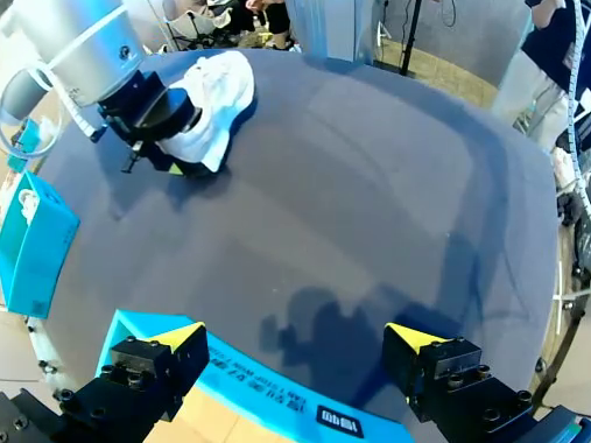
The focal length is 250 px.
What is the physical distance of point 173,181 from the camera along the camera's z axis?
42.9 cm

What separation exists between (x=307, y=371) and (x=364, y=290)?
0.134 meters

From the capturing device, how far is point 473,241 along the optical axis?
31.6cm

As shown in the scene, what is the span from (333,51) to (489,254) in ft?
2.825

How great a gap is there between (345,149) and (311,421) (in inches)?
15.46

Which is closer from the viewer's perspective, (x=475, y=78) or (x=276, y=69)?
(x=276, y=69)

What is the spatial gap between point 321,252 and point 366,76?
1.369ft

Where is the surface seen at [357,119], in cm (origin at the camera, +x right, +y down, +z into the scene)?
(11.6, -19.3, 42.8)

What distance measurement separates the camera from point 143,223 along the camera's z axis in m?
0.404

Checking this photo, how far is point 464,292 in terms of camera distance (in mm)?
291

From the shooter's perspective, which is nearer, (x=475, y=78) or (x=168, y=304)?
(x=168, y=304)

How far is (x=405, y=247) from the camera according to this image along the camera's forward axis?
33.0cm

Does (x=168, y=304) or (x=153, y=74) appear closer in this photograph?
(x=153, y=74)

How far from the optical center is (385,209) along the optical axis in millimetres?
355

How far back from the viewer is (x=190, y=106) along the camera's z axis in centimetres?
24.2

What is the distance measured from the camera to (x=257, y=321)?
0.317m

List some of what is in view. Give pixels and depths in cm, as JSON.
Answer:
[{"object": "sneaker", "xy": [211, 93], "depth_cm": 36.1}]

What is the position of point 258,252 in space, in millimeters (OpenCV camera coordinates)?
(-54, 45, 354)
